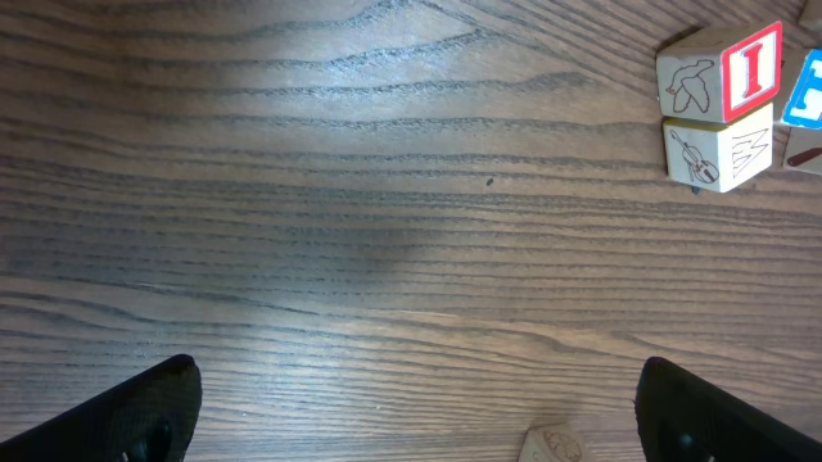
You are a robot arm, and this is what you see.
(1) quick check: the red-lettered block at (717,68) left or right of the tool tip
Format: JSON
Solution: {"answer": "right"}
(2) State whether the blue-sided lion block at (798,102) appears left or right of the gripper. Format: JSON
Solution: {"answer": "right"}
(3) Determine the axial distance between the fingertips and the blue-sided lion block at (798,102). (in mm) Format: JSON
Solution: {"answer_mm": 114}
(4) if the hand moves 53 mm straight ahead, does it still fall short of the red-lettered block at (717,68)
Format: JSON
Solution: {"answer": true}
